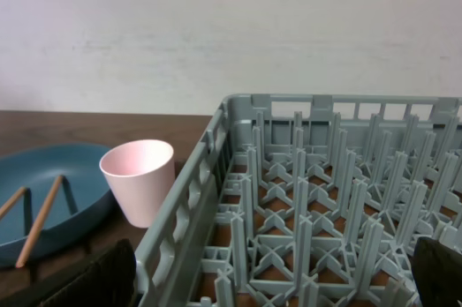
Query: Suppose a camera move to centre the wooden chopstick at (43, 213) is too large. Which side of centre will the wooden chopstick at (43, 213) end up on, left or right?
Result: right
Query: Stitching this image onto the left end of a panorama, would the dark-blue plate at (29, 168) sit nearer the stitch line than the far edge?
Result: no
